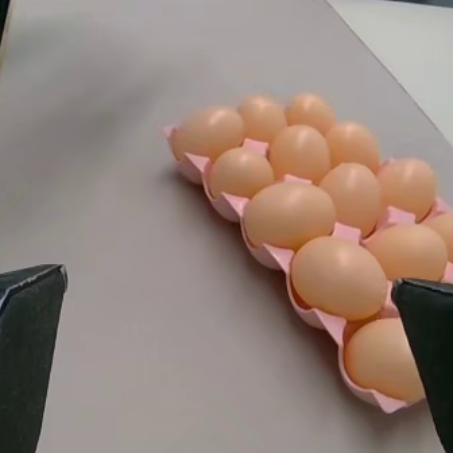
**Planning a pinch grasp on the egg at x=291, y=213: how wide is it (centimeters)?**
My estimate is 4.8 centimeters.

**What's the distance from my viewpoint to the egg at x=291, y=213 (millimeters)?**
It's about 274 millimeters away.

